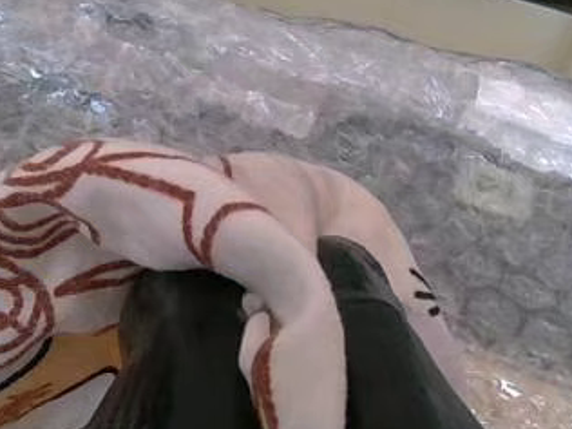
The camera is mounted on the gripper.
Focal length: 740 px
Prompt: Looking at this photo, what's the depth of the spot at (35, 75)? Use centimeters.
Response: Close to 17.0 centimeters.

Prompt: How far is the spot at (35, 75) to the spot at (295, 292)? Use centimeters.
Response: My estimate is 12.8 centimeters.

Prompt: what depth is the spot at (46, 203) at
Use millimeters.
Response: 78 millimeters.

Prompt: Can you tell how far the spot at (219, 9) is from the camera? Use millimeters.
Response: Somewhere near 181 millimeters.

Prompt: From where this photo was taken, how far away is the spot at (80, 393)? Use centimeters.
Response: The camera is 9.5 centimeters from the spot at (80, 393).

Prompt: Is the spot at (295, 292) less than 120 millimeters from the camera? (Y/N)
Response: Y

